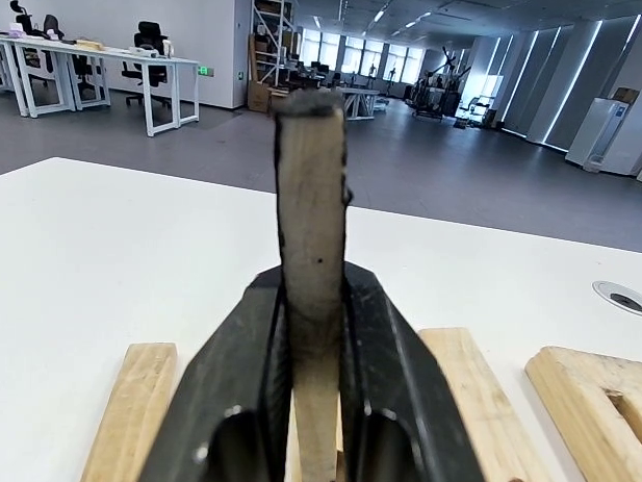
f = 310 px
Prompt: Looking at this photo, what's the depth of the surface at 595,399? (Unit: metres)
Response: Approximately 0.163 metres

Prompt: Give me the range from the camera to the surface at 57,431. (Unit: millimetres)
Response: Approximately 142 millimetres

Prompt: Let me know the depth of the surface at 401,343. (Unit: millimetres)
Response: Approximately 61 millimetres

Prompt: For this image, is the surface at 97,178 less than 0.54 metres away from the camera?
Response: Yes

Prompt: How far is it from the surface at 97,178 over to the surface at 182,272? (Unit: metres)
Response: Approximately 0.231 metres

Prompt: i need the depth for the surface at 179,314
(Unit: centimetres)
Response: Approximately 22.1 centimetres

